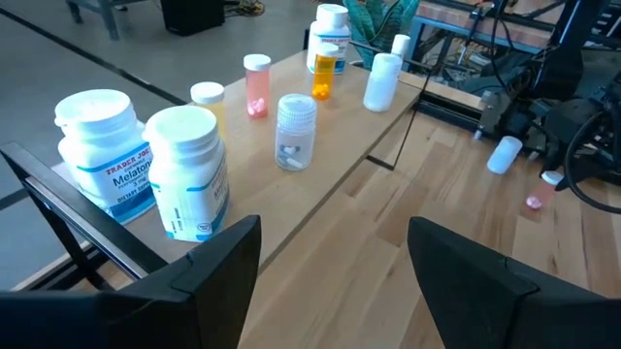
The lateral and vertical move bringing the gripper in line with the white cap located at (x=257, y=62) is 6.5 cm left and 5.6 cm up.
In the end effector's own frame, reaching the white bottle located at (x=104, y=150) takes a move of 13.4 cm left, 0.7 cm up and 8.3 cm forward.
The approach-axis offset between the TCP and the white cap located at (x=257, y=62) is 23.3 cm.
